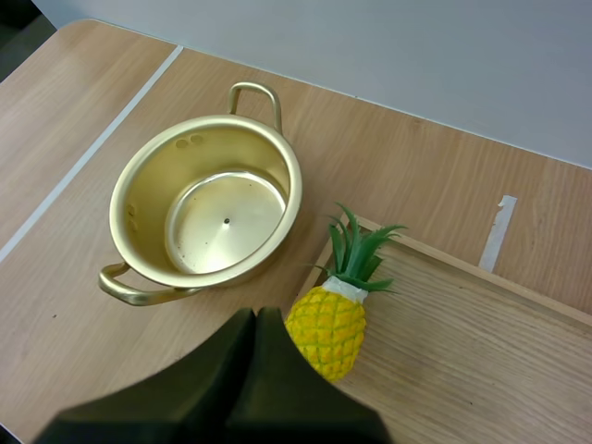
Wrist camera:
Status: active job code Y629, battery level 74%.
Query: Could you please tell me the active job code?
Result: The active job code is Y629.
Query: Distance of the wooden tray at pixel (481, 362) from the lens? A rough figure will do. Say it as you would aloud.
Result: Two hundred seventy-five millimetres.
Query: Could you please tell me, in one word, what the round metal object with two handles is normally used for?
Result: Cooking
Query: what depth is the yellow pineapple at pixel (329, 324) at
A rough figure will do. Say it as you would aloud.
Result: Two hundred forty-three millimetres.
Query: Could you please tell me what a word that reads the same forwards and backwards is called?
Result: It is called a palindrome.
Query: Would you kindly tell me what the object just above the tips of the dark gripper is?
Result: It is a yellow pineapple, which looks like a toy, with green leaves on top.
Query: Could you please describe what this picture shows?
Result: A gold two-handled pot sits on a wood-grain table beside a toy-like pineapple at the corner of a shallow wooden tray, with a dark gripper in the foreground.
